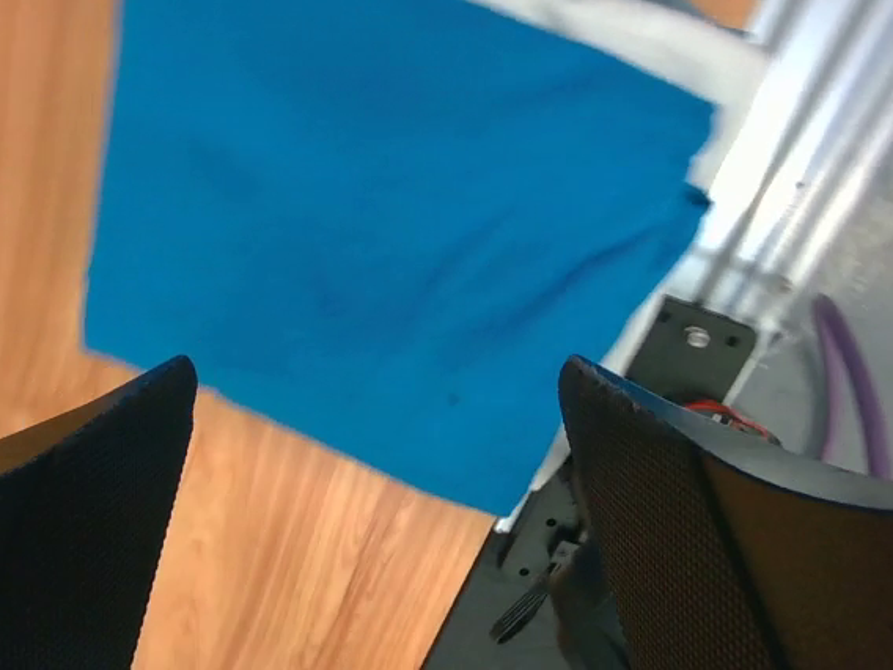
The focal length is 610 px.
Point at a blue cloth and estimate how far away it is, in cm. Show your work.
Position in the image: (387, 197)
Edges: (115, 101), (624, 319)
Apparent span = √((624 − 115)² + (319 − 101)²) = 554 px
Real span ≈ 24.8 cm
Distance from the camera = focal length × real span / apparent span = 610 × 24.8 / 554 = 27.3 cm
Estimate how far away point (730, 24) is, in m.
0.281
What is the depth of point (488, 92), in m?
0.251
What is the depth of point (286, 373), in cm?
30.7
